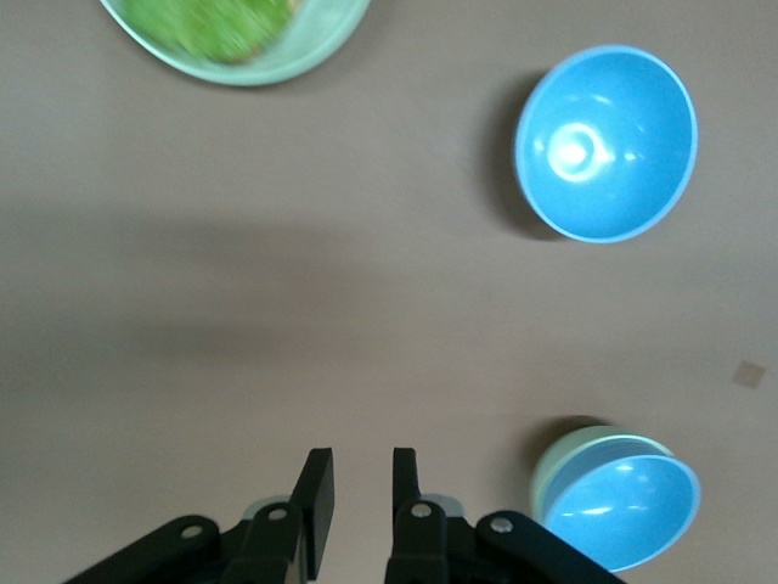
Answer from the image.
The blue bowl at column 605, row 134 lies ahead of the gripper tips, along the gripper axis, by 22.3 centimeters.
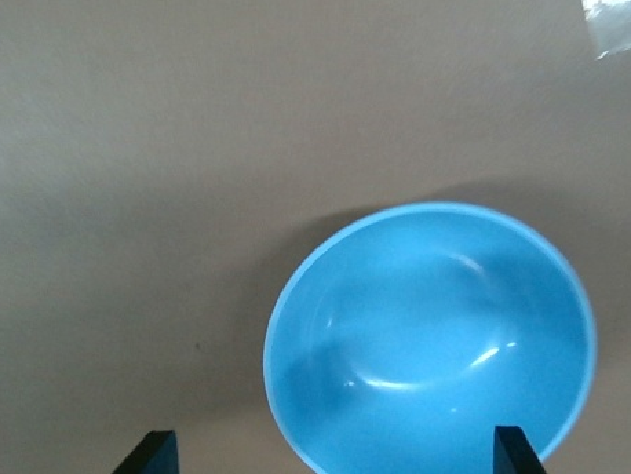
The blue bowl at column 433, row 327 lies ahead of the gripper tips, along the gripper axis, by 10.3 centimeters.
